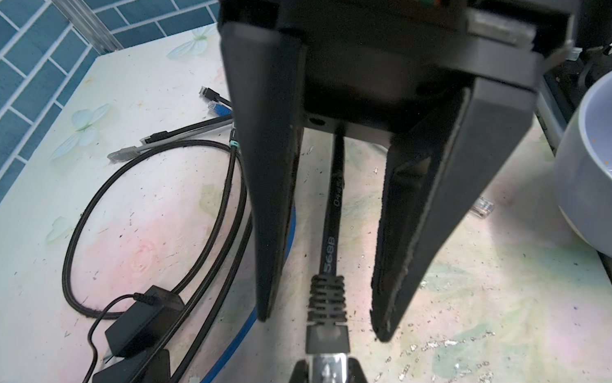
The range offset of the point at (53,80) beyond the point at (608,199) is 0.433 m.
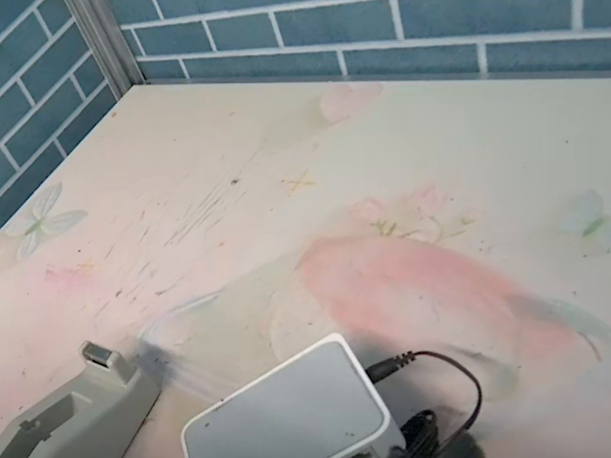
The range offset of the point at (237,148) beyond the point at (336,277) is 0.150 m.
